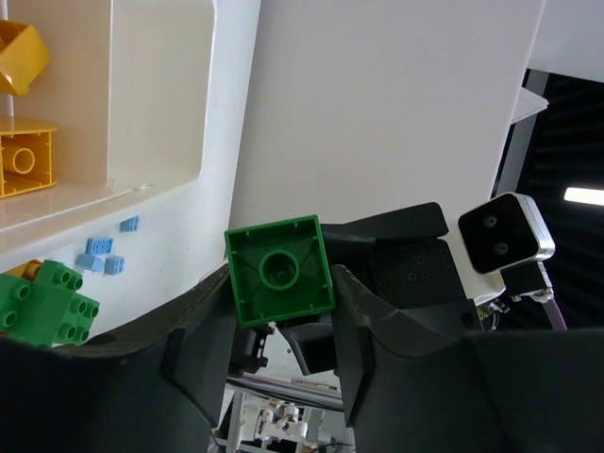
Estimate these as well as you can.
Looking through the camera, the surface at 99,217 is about 182 millimeters away.
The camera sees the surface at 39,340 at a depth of 218 millimeters.
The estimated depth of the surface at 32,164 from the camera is 191 millimeters.
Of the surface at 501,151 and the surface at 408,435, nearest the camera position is the surface at 408,435.
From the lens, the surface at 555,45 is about 1133 millimeters away.
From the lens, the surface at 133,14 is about 267 millimeters away.
